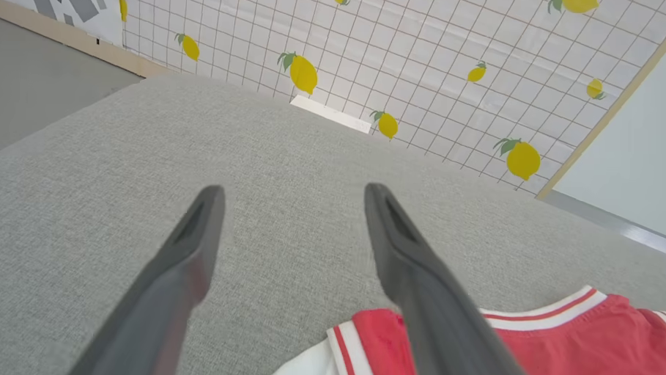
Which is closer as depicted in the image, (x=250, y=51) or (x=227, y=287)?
(x=227, y=287)

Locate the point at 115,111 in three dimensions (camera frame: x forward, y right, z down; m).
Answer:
(0.348, -0.231, -0.082)

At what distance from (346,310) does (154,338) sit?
0.191 m

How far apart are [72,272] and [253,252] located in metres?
0.115

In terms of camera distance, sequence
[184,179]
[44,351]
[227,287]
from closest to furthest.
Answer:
[44,351]
[227,287]
[184,179]

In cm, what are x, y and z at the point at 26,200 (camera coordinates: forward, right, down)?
(23.0, -22.4, 1.1)

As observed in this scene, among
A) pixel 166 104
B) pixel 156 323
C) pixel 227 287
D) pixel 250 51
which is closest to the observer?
pixel 156 323

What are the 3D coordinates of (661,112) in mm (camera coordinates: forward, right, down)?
(999, 840, -193)

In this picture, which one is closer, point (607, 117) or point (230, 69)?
point (607, 117)

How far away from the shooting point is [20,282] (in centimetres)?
18.6

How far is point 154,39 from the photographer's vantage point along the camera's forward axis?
97.4 centimetres

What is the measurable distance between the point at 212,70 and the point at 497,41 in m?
0.726

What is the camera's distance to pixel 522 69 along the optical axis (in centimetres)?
83.9

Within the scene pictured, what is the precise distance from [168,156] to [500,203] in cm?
35.4

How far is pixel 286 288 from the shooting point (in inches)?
9.44

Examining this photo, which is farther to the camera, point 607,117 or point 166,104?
point 607,117

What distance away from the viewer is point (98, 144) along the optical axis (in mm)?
298

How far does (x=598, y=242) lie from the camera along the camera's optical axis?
16.83 inches

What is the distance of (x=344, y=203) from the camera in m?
0.326

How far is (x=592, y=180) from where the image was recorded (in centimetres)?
114.4

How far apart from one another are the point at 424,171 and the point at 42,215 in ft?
1.217

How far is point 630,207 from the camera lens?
3.832 feet

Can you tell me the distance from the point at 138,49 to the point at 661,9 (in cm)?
125.6
